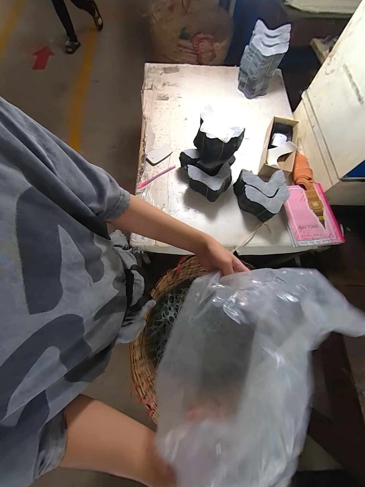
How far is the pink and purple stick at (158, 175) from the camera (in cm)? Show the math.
Edges: (137, 188), (175, 166)
Actual span ≈ 17.9 cm
Span in the image = sqrt((175 - 137)^2 + (188 - 166)^2) = 44 px
Focal length ≈ 180 px
Distance from the camera = focal length * actual span / span in the image = 180 * 17.9 / 44 = 73.2 cm
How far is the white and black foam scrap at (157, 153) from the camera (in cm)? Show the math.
Edges: (147, 162), (170, 147)
Actual span ≈ 11.7 cm
Span in the image = sqrt((170 - 147)^2 + (162 - 147)^2) = 27 px
Distance from the camera = focal length * actual span / span in the image = 180 * 11.7 / 27 = 78.0 cm
